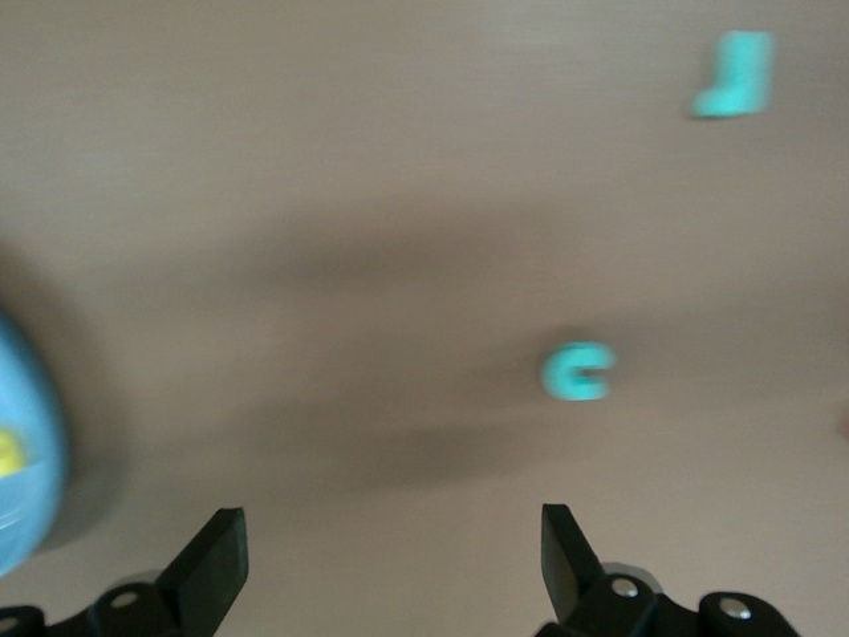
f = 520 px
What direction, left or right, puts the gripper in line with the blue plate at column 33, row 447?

Left, as far as I can tell.

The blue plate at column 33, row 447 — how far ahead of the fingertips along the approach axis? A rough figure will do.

Around 3 inches forward.

